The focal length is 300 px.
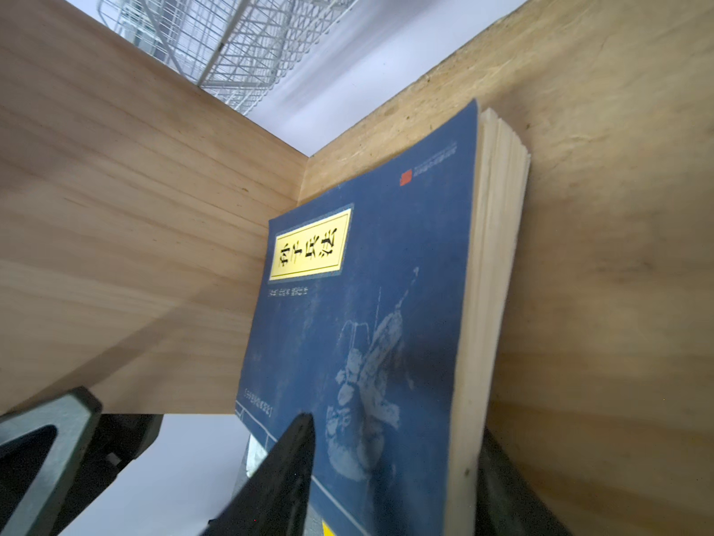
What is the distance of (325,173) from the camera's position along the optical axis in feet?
0.739

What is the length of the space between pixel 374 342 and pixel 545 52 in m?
0.120

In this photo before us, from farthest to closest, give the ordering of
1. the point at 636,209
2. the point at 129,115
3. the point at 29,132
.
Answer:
the point at 129,115
the point at 29,132
the point at 636,209

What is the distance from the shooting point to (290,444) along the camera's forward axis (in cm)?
8.0

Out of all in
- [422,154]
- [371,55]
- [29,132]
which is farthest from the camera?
[371,55]

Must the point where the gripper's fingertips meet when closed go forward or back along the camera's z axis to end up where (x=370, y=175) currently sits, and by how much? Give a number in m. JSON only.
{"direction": "forward", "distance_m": 0.051}

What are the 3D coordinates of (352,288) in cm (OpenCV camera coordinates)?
(-0.1, 0.8, 13.3)

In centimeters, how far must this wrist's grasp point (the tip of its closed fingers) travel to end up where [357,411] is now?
1.5

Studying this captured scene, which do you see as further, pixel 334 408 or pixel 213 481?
pixel 213 481

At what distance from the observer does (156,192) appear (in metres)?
0.183

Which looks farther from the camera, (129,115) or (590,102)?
(129,115)

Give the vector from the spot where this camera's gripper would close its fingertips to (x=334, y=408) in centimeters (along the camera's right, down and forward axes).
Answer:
(-1.6, 0.4, 2.5)

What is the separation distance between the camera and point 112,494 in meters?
0.573

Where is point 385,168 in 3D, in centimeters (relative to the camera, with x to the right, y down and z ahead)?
(1.4, -4.3, 13.7)

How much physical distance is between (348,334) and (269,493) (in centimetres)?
6.5

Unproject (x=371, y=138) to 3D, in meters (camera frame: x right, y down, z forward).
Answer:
(0.010, -0.077, 0.188)

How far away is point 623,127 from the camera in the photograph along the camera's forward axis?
78 mm

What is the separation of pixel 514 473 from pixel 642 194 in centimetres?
7.3

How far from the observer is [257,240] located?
219mm

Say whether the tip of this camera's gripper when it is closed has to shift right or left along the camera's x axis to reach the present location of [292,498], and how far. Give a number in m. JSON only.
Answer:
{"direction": "left", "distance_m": 0.024}

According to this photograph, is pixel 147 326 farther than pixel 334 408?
Yes

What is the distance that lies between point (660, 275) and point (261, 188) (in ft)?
0.722

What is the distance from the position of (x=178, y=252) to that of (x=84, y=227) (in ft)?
0.135

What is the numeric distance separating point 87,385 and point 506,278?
201 mm

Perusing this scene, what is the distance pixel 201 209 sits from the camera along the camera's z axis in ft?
0.649

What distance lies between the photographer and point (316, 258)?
6.55 inches

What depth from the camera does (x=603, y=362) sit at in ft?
0.236
